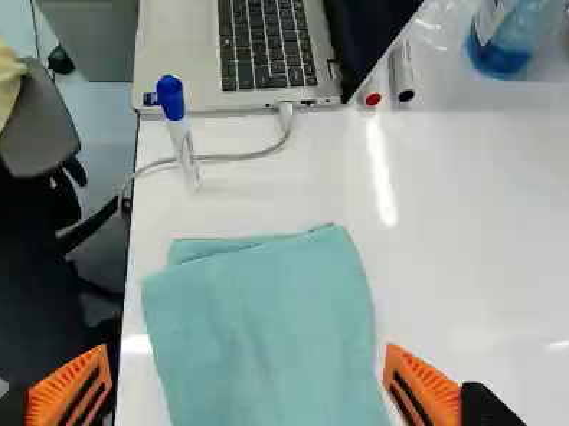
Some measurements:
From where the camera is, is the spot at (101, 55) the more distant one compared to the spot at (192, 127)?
Yes

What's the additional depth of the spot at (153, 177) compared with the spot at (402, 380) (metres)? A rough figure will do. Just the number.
0.18

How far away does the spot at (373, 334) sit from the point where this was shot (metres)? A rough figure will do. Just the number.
0.27

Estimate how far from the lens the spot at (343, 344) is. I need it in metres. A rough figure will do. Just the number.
0.26

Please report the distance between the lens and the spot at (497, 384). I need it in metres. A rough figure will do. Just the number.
0.27

